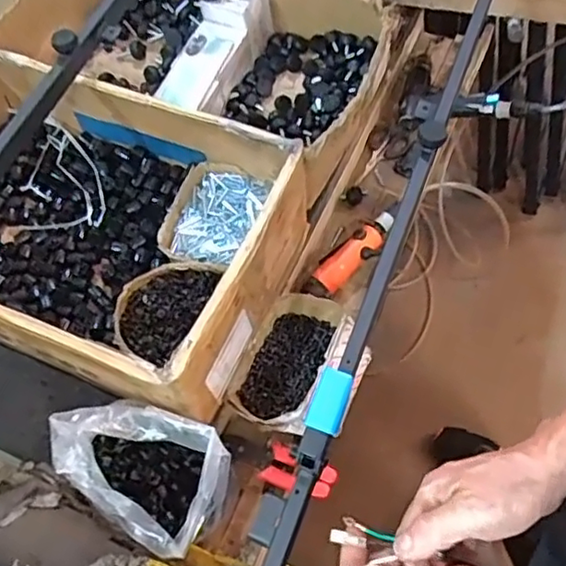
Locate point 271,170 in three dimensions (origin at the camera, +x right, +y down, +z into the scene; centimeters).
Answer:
(-1.5, -15.2, 85.3)

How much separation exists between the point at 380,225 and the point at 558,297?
96.1 centimetres

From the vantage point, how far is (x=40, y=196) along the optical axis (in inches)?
38.43

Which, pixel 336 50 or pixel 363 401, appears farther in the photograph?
pixel 363 401

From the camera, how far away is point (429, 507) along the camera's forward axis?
18.61 inches

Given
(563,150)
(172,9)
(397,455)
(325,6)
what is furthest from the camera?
(563,150)

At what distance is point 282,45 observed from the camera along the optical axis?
1104 millimetres

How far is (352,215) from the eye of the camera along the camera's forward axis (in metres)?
0.987

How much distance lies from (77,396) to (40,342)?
0.165 metres

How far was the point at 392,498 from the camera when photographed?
1.374 meters

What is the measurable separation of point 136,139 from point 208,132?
175 millimetres

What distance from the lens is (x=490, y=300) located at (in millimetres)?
1635

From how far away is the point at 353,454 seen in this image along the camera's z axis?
1.396 meters

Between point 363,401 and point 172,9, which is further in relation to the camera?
point 363,401

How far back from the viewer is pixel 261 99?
41.41 inches

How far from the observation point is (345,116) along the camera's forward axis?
844mm

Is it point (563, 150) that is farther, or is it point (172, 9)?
point (563, 150)

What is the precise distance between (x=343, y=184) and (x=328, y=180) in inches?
2.09

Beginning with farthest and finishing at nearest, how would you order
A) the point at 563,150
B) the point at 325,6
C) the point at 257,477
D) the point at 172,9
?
the point at 563,150, the point at 172,9, the point at 325,6, the point at 257,477

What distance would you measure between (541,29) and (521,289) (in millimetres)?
743

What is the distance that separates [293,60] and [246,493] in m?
0.709

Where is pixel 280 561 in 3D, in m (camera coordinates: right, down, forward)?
(-0.002, 0.229, 0.519)

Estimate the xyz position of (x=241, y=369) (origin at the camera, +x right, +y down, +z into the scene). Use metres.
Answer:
(-0.052, 0.111, 0.814)
